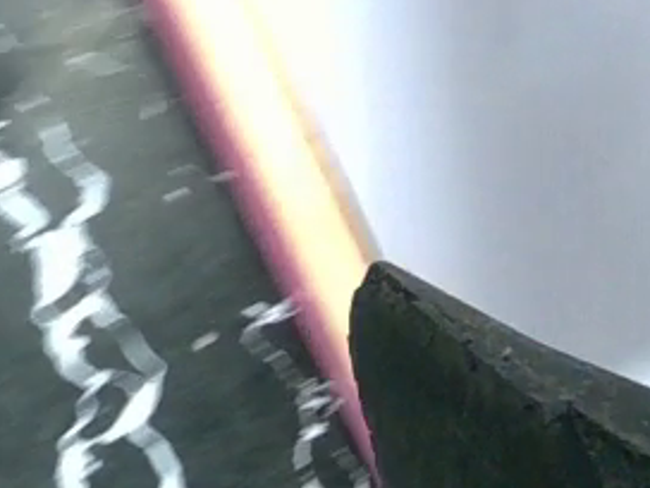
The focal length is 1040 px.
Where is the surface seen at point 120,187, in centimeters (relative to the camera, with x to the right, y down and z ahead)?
(-4.5, -1.2, 22.7)

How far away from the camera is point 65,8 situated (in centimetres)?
20.6

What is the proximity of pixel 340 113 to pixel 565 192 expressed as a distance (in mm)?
76

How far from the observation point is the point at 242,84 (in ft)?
0.770

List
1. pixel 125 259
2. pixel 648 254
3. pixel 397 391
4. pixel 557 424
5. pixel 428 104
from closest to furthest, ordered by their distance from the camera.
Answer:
pixel 557 424
pixel 397 391
pixel 125 259
pixel 428 104
pixel 648 254

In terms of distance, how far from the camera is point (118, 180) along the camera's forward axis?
226mm

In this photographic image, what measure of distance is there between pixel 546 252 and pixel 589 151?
0.029 metres

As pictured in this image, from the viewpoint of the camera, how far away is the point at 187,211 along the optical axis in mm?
239

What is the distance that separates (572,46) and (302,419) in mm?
117

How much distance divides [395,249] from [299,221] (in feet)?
0.099

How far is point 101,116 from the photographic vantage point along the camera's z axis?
0.219 meters

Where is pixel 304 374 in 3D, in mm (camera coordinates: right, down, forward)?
(-6, 33, 274)

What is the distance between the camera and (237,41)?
230 millimetres

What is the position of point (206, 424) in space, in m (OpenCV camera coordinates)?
(-0.030, 0.045, 0.263)

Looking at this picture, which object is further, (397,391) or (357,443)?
(357,443)

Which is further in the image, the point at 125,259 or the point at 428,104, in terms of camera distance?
the point at 428,104

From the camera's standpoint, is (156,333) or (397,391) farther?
(156,333)

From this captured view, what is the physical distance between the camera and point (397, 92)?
0.258 metres

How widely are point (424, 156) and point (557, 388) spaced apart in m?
0.168

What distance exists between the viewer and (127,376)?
0.807 feet

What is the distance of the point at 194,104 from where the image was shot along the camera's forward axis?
230 millimetres

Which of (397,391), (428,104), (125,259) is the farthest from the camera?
(428,104)

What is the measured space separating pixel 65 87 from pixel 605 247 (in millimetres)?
166
